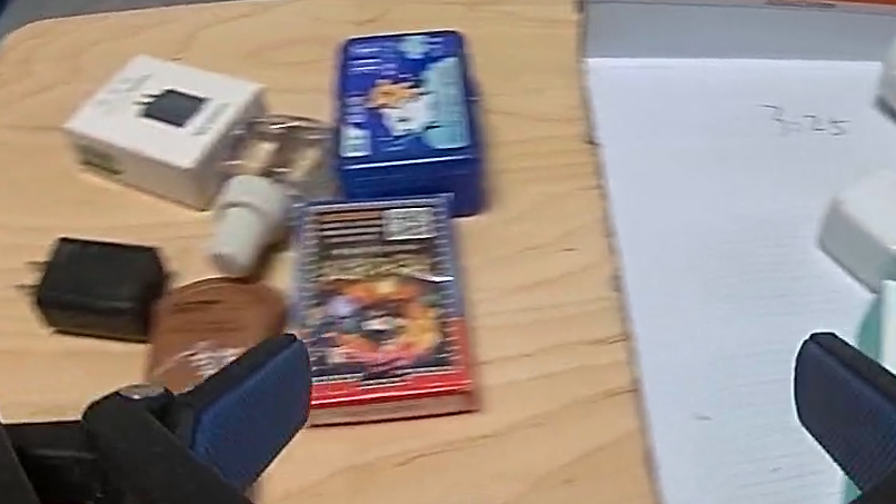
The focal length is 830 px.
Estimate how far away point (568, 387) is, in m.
0.27
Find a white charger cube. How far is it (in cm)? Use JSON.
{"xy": [885, 227], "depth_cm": 29.4}
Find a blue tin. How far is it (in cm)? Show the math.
Location: (410, 119)
Edge pixels: (335, 129), (480, 121)
Size in pixels = sqrt((480 - 335)^2 + (129 - 121)^2) = 145 px
Actual size: about 5.8 cm
Depth = focal length * actual size / size in pixels = 830 * 5.8 / 145 = 33.2 cm
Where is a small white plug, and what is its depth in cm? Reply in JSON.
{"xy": [249, 219], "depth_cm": 29.1}
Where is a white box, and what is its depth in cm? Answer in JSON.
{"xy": [166, 125], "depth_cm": 32.1}
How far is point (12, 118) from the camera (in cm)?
35.6
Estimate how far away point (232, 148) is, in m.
0.32
